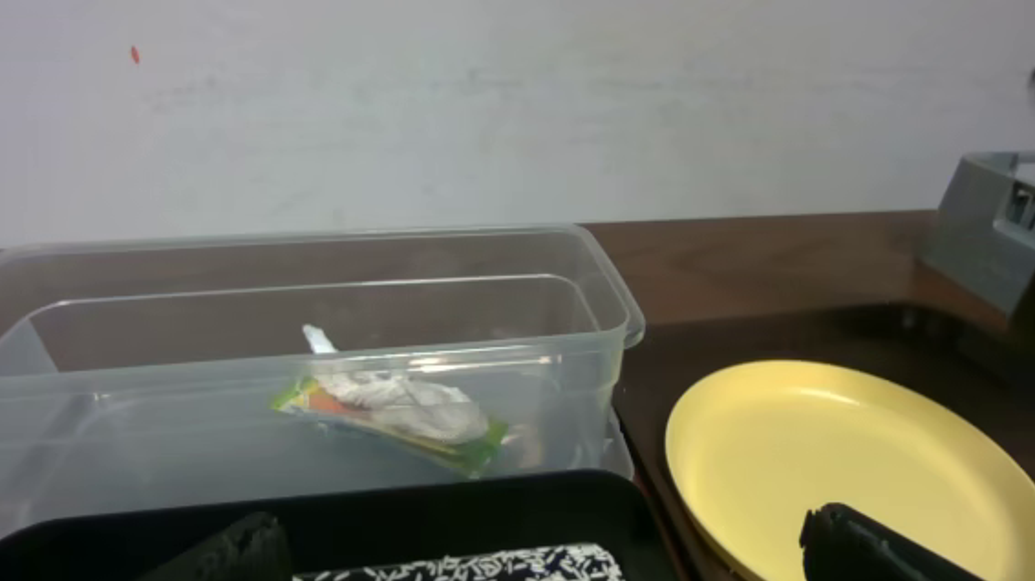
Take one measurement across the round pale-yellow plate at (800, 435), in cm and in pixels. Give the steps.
Real size ≈ 17.4 cm
Edge pixels: (681, 494), (1028, 477)
Size in the image = √((1028 − 681)² + (494 − 477)²) = 347 px
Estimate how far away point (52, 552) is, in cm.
23.6
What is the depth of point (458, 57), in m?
0.52
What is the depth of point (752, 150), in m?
0.62
